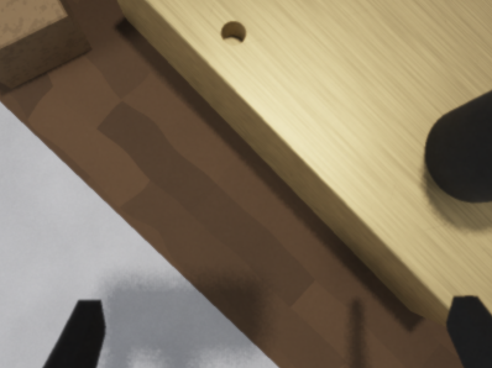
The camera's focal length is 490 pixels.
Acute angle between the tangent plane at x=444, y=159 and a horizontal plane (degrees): 90 deg
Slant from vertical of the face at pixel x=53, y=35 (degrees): 0 deg
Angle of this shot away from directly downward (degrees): 6 deg
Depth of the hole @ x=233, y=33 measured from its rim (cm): 1.2 cm
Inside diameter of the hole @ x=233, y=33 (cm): 0.8 cm
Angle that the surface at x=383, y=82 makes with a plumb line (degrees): 90 deg
